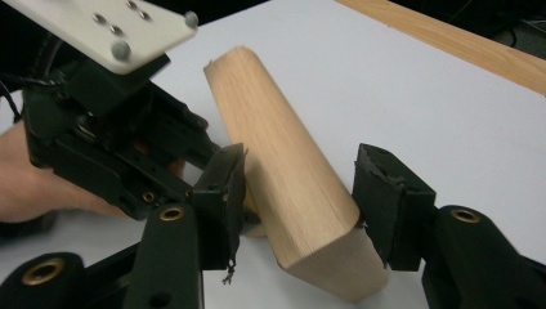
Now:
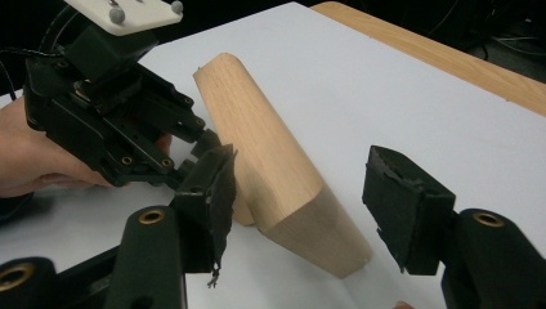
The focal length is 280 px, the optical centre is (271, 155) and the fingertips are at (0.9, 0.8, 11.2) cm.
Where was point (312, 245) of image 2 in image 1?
[333, 276]
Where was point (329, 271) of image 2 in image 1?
[343, 298]
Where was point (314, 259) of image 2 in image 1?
[333, 290]
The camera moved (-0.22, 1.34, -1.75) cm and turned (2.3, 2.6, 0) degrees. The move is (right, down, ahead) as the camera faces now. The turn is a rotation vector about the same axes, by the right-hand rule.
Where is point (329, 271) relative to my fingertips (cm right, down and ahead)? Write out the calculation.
Match in image 1: (343, 298)
Lens distortion: small
Corrected for the turn = (343, 298) rotated by (-2.3, -2.6, 0) degrees = (331, 311)
Parallax in y = 311 - 271 = 40 px
Pixels from centre = 311 - 155 = 156 px
Depth = (focal length * move down - pixels from centre * move ahead) / parallax = (280 * 1.34 - 156 * (-1.75)) / 40 = (375.2 - (-273)) / 40 = 648.2 / 40 = 16.2 cm
Right of the camera = (x - centre x) * depth / focal length = (329 - 271) * 16.2 / 280 = 3.4 cm
Down from the camera = (y - centre y) * depth / focal length = (271 - 155) * 16.2 / 280 = 6.7 cm
From the fingertips = (right, down, depth) - fingertips = (3.4, 6.7, 16.2) - (0.9, 0.8, 11.2) = (2.5, 5.9, 5.0) cm
Between the fingers? no
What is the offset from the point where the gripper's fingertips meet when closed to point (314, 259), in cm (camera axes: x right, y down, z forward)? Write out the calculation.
Match in image 1: (333, 290)
Lens distortion: small
Corrected for the turn = (333, 290) rotated by (-2.3, -2.6, 0) degrees = (321, 303)
Parallax in y = 303 - 259 = 44 px
Pixels from centre = 303 - 155 = 148 px
Depth = (focal length * move down - pixels from centre * move ahead) / parallax = (280 * 1.34 - 148 * (-1.75)) / 44 = (375.2 - (-259)) / 44 = 634.2 / 44 = 14.4 cm
Right of the camera = (x - centre x) * depth / focal length = (314 - 271) * 14.4 / 280 = 2.2 cm
Down from the camera = (y - centre y) * depth / focal length = (259 - 155) * 14.4 / 280 = 5.3 cm
From the fingertips = (right, down, depth) - fingertips = (2.2, 5.3, 14.4) - (0.9, 0.8, 11.2) = (1.3, 4.5, 3.2) cm
Between the fingers? no
